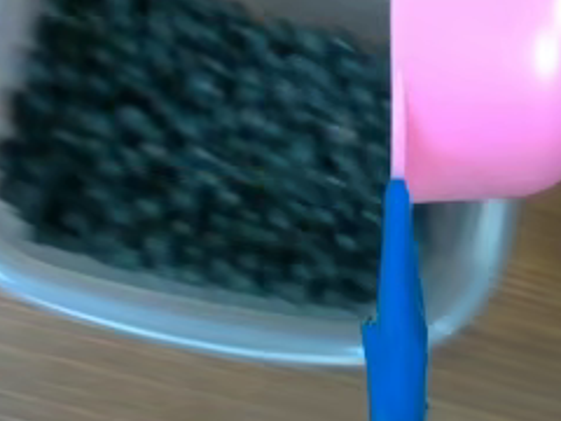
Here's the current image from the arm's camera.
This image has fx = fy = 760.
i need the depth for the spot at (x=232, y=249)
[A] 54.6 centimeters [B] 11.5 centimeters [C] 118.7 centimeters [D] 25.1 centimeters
D
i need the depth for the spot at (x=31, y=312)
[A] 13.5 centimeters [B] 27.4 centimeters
B
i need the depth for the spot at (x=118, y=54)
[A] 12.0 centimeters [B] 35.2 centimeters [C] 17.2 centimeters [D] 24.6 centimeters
D
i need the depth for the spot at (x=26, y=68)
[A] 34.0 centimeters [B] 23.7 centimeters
B
